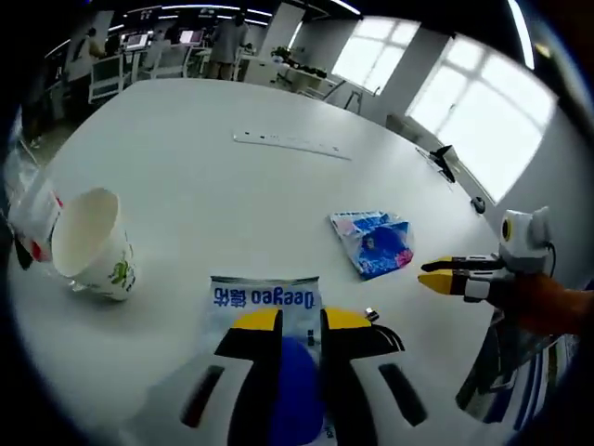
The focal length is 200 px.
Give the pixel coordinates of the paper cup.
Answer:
(91, 243)

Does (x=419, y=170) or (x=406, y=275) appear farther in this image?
(x=419, y=170)

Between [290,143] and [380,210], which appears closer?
[380,210]

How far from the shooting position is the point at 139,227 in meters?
0.164

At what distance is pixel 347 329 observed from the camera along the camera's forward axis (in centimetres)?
8.4

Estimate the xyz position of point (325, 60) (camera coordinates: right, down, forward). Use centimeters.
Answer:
(57.3, -397.4, 357.5)

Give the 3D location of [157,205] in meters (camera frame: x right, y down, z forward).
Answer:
(-0.176, -0.020, 0.190)

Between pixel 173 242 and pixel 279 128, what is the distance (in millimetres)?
376

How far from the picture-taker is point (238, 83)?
666 mm

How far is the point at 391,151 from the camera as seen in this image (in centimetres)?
73.5

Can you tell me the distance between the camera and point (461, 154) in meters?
1.671

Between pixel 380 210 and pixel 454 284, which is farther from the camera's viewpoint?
pixel 380 210

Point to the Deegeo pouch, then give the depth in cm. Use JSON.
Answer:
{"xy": [264, 298], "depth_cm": 16.1}

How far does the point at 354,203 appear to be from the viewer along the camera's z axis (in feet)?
1.125

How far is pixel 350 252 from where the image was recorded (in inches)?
9.64

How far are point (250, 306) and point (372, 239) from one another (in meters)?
0.197

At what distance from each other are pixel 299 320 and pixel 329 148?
42.1 centimetres

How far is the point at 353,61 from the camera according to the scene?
295.8 centimetres

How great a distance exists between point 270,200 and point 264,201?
10mm
